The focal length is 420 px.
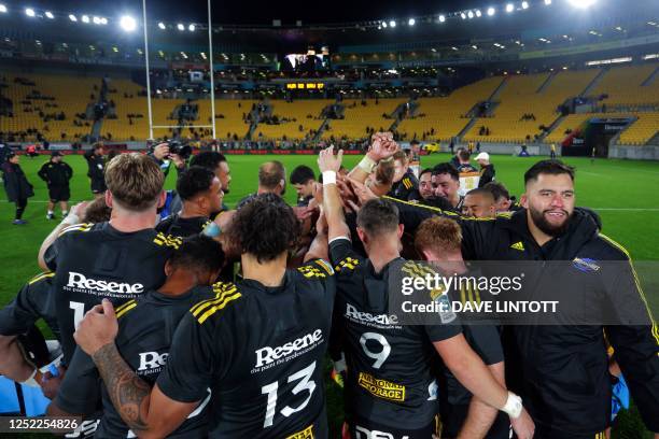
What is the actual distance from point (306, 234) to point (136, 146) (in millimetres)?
46793

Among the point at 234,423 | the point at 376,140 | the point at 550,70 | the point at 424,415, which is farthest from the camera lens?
the point at 550,70

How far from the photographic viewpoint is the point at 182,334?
1769mm

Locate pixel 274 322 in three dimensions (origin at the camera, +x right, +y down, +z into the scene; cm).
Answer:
(-25, 46, 189)

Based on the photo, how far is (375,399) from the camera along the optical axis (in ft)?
8.06

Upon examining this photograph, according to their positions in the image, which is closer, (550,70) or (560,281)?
(560,281)

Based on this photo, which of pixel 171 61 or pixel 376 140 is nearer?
pixel 376 140

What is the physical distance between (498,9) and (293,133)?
2739 cm

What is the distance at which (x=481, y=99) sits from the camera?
53.5 metres

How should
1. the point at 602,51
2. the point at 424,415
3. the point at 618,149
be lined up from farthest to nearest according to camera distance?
the point at 602,51 → the point at 618,149 → the point at 424,415

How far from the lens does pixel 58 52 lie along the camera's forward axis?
2056 inches

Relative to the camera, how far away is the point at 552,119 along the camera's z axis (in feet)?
145

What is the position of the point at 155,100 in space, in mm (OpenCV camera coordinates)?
(-23759, -16256, 57031)

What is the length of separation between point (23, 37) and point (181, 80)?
1815 centimetres

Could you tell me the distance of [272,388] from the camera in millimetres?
1979

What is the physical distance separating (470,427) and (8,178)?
495 inches

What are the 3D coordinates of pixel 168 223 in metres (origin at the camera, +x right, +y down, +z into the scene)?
(-1.33, 0.03, 3.44)

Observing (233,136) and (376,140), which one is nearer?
(376,140)

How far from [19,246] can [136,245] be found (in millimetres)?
8831

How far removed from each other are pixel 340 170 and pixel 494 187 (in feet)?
7.91

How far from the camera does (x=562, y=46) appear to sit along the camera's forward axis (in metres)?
49.0

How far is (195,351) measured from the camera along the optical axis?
5.72 ft

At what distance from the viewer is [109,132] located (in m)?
47.3
